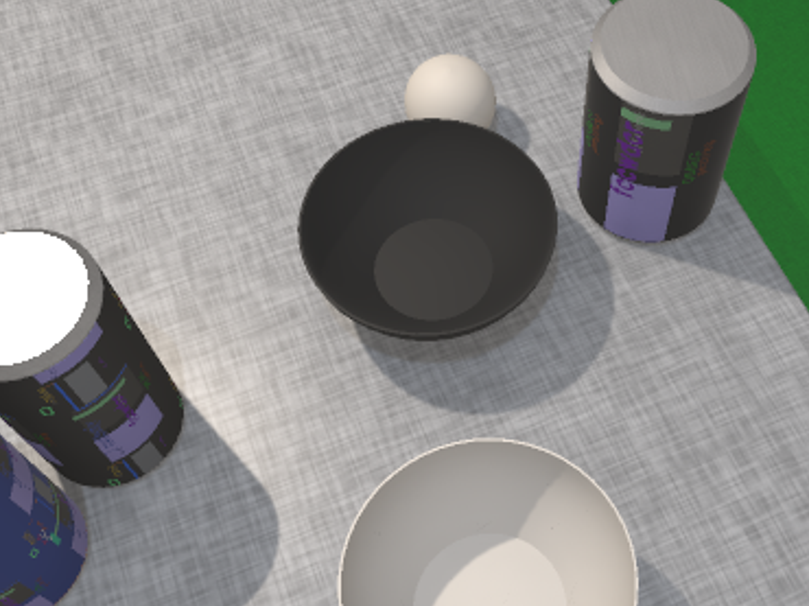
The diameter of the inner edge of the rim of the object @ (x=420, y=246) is 12.0 cm.
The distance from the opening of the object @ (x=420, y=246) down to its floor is 4.2 cm.
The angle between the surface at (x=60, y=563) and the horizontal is 90°.
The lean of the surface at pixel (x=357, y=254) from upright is 46°.
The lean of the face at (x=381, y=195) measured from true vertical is 42°.
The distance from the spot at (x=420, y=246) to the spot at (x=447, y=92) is 7.9 cm.
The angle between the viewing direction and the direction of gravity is 30°.
